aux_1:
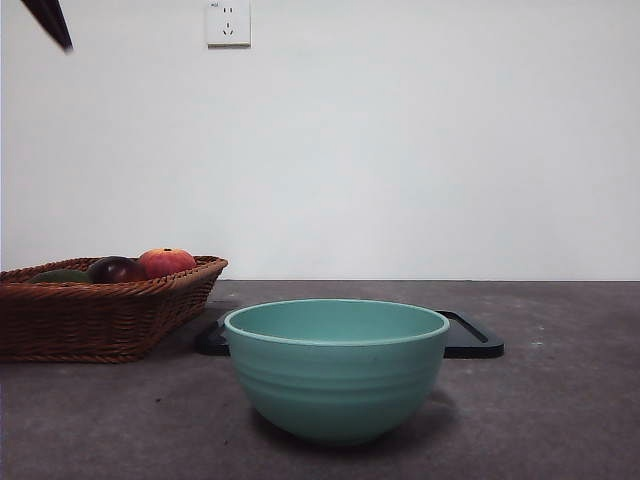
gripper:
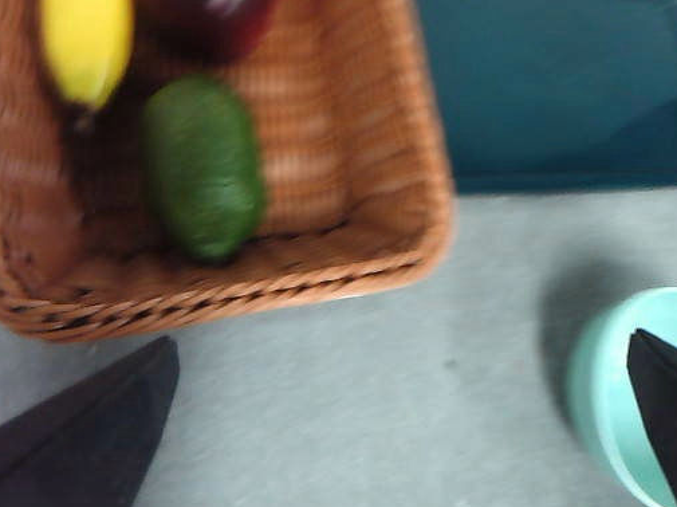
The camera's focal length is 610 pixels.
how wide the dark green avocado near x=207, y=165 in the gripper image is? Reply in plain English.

Approximately 49 millimeters.

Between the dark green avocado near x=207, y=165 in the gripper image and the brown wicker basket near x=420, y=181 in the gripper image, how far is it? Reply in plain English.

Straight line: 98 millimeters.

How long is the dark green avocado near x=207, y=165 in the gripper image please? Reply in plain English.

It's 86 millimeters long.

